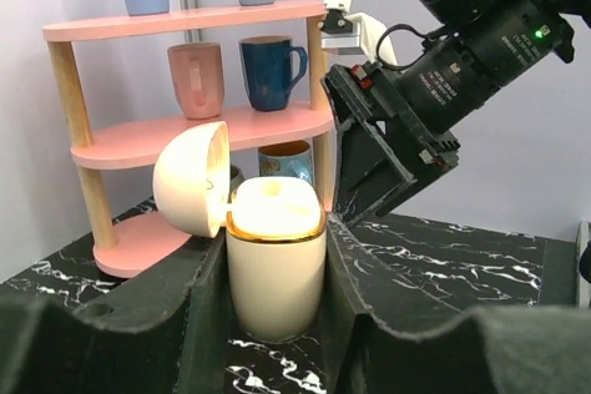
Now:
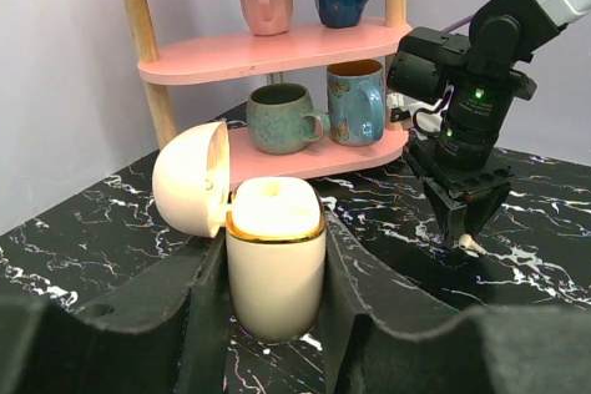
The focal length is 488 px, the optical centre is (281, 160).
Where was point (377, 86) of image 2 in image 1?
[306, 165]
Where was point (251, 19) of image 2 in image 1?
[184, 104]
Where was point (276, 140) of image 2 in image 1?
hidden
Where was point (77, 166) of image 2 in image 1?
[3, 254]
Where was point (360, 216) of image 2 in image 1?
hidden
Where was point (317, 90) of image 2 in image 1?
[250, 170]
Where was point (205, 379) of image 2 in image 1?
on the gripper
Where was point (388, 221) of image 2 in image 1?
hidden
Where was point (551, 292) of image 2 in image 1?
hidden
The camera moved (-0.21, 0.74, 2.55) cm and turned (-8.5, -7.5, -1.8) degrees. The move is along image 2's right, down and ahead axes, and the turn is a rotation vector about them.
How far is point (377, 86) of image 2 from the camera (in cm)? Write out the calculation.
Same point in image 1: (306, 165)
Lens distortion: small
Without the rotation = (306, 165) rotated by (8.5, 7.5, 1.8) degrees = (372, 93)
Disparity in y = 93 - 86 = 7 px, too small to triangulate
Estimated depth ≈ 70.4 cm
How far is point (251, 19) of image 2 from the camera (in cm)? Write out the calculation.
Same point in image 1: (184, 104)
Lens distortion: small
Without the rotation = (184, 104) rotated by (8.5, 7.5, 1.8) degrees = (250, 28)
Disparity in y = 28 - 19 = 9 px, too small to triangulate
Estimated depth ≈ 72.6 cm
